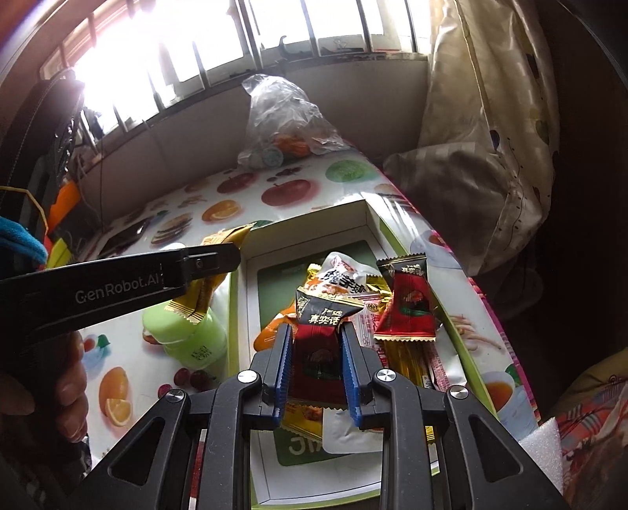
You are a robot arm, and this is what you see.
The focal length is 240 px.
The distance from the camera to the box near column 314, row 224 comes out to 25.4 centimeters.
The distance from the camera to the green lidded jar near column 188, row 337 comes out to 15.6 centimeters.
The distance from the camera to the spot at column 435, row 220 comes out to 50.0 centimeters.
The distance from the camera to the spot at column 340, row 290 comes out to 18.3 centimeters.
The distance from the camera to the spot at column 225, row 74 comes out to 43.7 centimeters.
The distance from the camera to the spot at column 251, row 184 comes out to 43.3 centimeters.
Along the camera's viewing axis, the spot at column 177, row 285 is 7.7 centimeters out.
In camera coordinates, the spot at column 424, row 269 has a depth of 15.3 centimeters.
